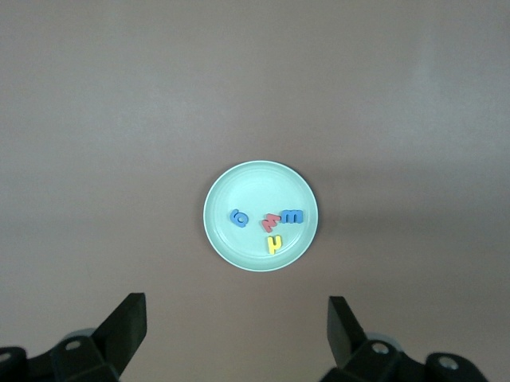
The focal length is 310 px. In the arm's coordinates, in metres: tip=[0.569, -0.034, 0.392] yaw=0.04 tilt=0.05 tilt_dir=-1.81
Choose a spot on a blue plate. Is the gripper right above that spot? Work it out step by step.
Blue plate: pixel (257, 189)
Going straight down, the gripper lands at: (254, 199)
Offset right in the picture ≈ 0.006 m
Offset up in the picture ≈ 0.020 m
Picture right, in the arm's axes = (cos(yaw), sin(yaw)) = (cos(0.04), sin(0.04)) = (0.999, 0.040)
Picture up, in the arm's axes = (-sin(yaw), cos(yaw)) = (-0.040, 0.999)
Move = offset right * picture right + offset up * picture up = 0.006 * (0.999, 0.040) + 0.020 * (-0.040, 0.999) = (0.005, 0.020) m
Target = tip + move = (0.569, -0.034) + (0.005, 0.020) = (0.574, -0.014) m
Distance to move = sqrt(0.005^2 + 0.020^2) = 0.021 m
Lined up (within 0.02 m)? 0.021 >= 0.02, so no
